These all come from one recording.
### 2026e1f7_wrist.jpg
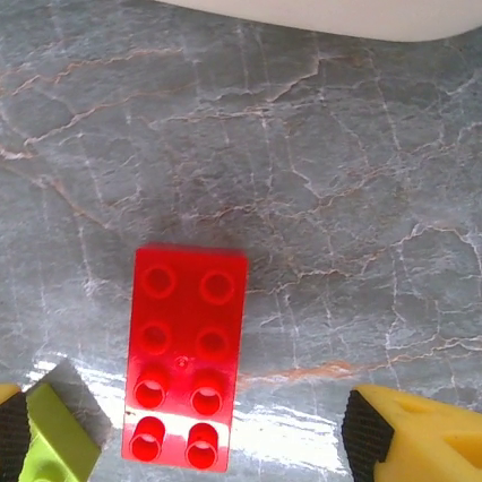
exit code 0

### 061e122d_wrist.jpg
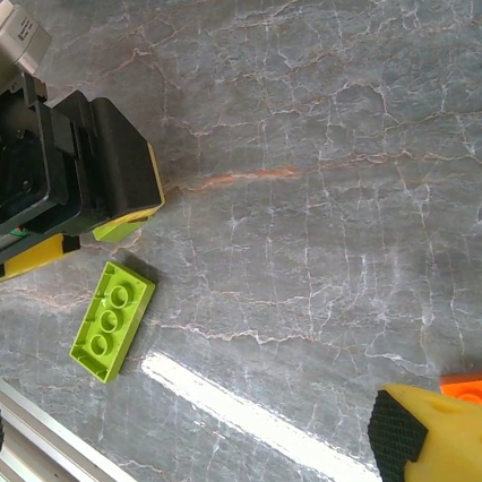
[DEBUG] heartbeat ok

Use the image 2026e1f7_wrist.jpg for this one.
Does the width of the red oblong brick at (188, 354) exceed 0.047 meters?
No.
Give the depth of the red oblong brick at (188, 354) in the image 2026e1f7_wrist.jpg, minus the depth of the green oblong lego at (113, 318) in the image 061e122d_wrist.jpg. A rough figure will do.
-0.14 meters.
